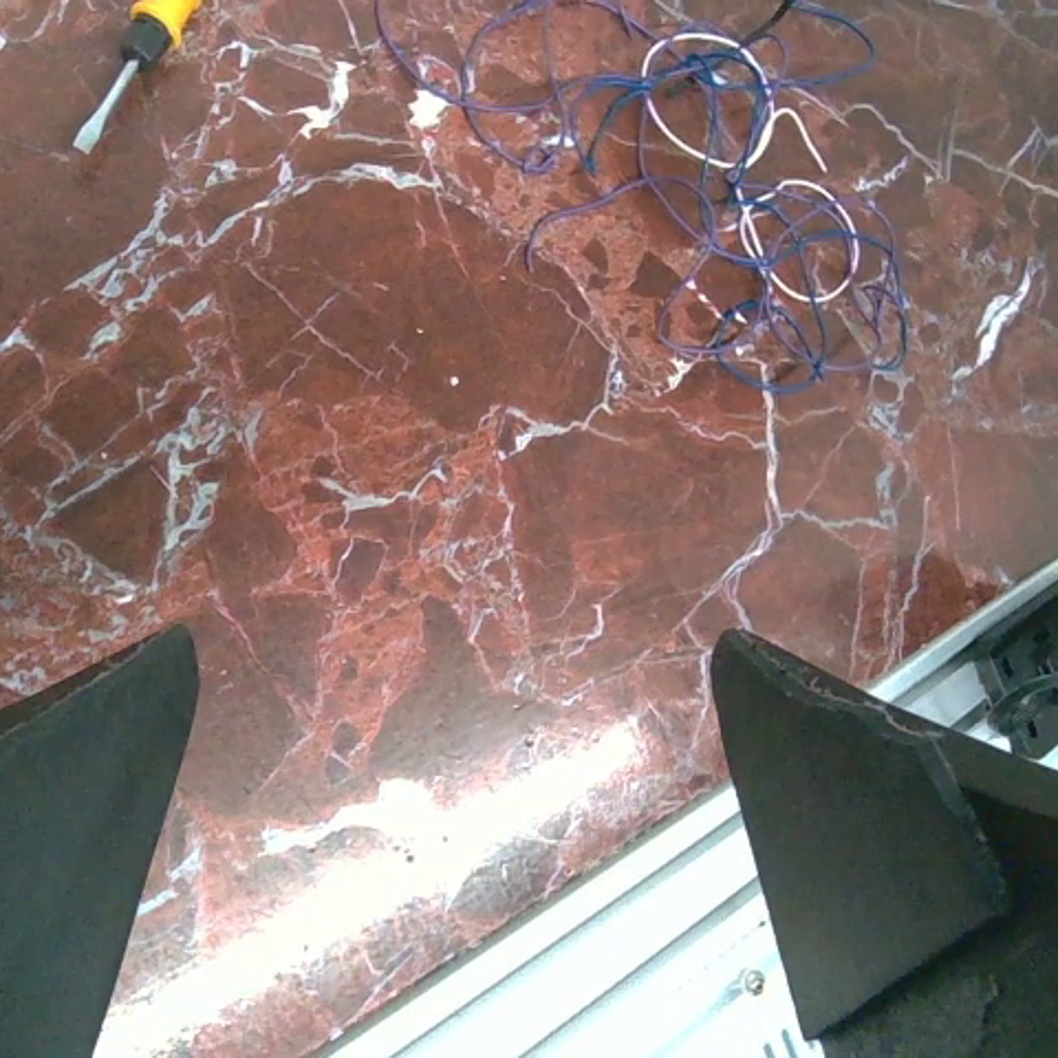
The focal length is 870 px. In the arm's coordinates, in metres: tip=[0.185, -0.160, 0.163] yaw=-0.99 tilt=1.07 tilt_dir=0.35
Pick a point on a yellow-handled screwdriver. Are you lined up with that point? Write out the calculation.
Yellow-handled screwdriver: pixel (137, 49)
Going straight down, the gripper lands at: (248, 645)
Offset right in the picture: about -0.049 m
Offset up in the picture: about 0.213 m
Picture right, in the arm's axes = (cos(yaw), sin(yaw)) = (cos(-0.99), sin(-0.99)) = (0.549, -0.836)
Picture up, in the arm's axes = (-sin(yaw), cos(yaw)) = (0.836, 0.549)
Move = offset right * picture right + offset up * picture up = -0.049 * (0.549, -0.836) + 0.213 * (0.836, 0.549) = (0.151, 0.158) m
New position = tip + move = (0.185, -0.160) + (0.151, 0.158) = (0.336, -0.002) m
Distance to move = sqrt(0.151^2 + 0.158^2) = 0.219 m
Lined up (within 0.02 m)? 0.219 >= 0.02, so no
